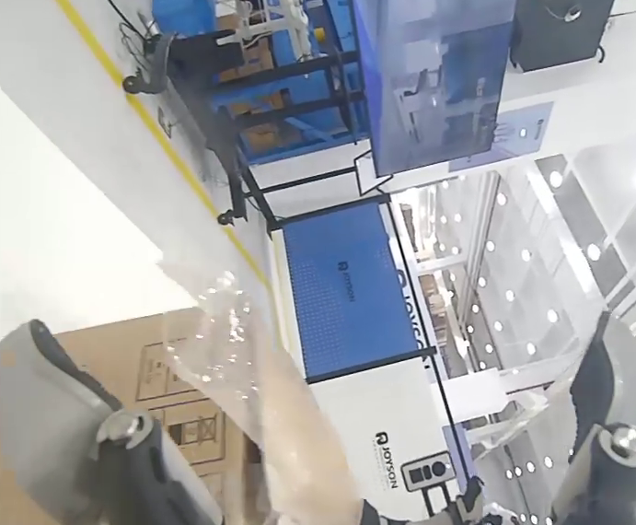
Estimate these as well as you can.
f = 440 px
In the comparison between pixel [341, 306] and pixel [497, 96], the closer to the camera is pixel [497, 96].
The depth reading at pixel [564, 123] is 3.5 m.
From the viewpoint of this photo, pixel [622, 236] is 4.8 m away.
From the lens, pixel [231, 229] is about 3.1 m away.
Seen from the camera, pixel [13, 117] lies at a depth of 0.4 m.
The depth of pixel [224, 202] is 3.1 m.
